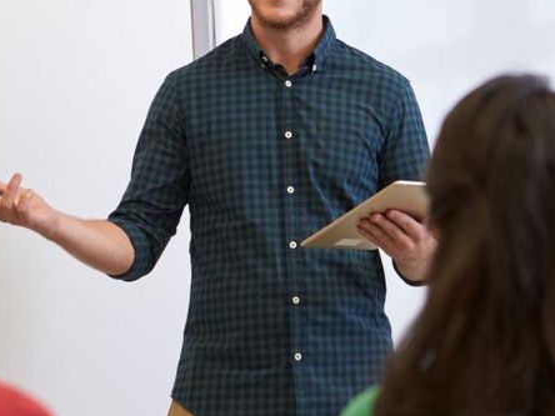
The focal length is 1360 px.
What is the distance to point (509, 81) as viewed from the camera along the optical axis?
1.29 metres

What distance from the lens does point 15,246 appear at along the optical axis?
2.95 m

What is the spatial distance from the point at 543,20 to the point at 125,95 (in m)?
1.21

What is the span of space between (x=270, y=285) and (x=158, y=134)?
38 cm

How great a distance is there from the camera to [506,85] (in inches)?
50.4

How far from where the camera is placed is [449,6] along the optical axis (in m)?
3.51

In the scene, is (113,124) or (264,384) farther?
(113,124)

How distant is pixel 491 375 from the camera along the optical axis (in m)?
1.15

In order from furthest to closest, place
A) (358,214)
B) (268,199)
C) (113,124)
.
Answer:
(113,124), (268,199), (358,214)

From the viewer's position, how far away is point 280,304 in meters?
2.54

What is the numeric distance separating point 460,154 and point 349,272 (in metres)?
1.33

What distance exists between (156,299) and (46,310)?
10.3 inches

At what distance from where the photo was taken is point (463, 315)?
1.19 m

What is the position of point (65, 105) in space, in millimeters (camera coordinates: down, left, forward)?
(-231, 477, 3034)

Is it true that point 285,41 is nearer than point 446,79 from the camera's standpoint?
Yes

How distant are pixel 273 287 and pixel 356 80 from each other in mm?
457

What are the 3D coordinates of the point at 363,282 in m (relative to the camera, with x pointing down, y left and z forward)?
(0.14, -0.16, 2.58)

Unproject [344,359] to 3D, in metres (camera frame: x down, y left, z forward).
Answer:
(0.28, -0.13, 2.55)

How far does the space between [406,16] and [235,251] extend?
3.74ft

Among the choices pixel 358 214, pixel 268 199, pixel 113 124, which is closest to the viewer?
pixel 358 214

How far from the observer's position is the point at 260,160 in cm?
259

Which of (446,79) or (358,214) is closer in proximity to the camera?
(358,214)

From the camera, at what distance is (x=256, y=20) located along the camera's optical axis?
2.70 meters
